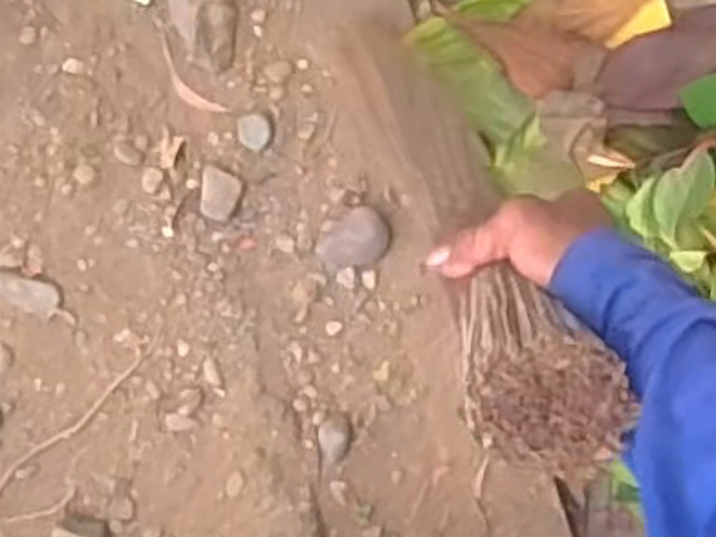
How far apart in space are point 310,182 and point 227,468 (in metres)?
0.341

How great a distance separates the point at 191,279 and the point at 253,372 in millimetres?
132

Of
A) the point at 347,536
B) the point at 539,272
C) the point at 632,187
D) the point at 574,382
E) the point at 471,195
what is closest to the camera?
the point at 574,382

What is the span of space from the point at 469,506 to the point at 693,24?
562 millimetres

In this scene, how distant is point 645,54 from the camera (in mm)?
1074

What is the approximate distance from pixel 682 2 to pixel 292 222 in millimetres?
477

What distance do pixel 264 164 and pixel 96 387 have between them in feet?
1.091

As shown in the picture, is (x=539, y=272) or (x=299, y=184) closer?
(x=539, y=272)

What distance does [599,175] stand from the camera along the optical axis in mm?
1082

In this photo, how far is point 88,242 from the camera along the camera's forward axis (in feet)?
4.121

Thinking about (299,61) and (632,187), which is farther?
(299,61)

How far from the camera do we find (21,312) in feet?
4.161

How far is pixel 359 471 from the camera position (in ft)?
3.913

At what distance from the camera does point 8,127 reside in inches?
50.60

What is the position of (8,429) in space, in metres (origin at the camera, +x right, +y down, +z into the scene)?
(-0.425, 0.196, 1.269)

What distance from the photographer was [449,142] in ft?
2.511

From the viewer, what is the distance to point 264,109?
1214 millimetres

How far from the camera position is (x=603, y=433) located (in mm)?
469

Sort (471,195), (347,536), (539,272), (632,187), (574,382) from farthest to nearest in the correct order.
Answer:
(347,536) → (632,187) → (471,195) → (539,272) → (574,382)

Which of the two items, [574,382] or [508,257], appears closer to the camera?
[574,382]

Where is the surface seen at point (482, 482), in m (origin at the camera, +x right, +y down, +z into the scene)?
(0.138, 0.238, 1.168)

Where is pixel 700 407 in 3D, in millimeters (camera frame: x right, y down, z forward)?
(140, 57, 432)

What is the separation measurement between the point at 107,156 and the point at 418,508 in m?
0.548
